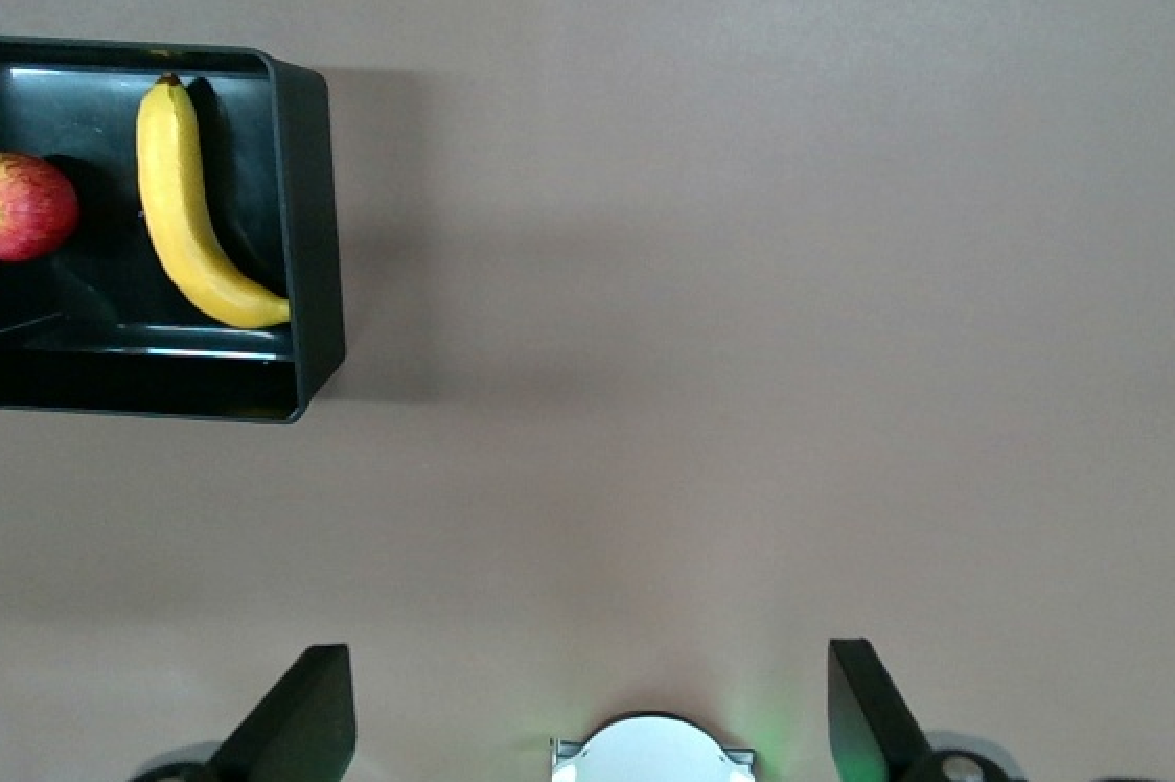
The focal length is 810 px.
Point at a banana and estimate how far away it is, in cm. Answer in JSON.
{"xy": [172, 193], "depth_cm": 56.4}
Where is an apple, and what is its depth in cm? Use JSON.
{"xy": [24, 201], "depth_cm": 55.2}
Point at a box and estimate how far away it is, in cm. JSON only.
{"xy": [80, 329], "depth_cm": 64.5}
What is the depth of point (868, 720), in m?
0.120
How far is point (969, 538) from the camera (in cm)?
67.0
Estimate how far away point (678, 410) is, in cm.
64.6
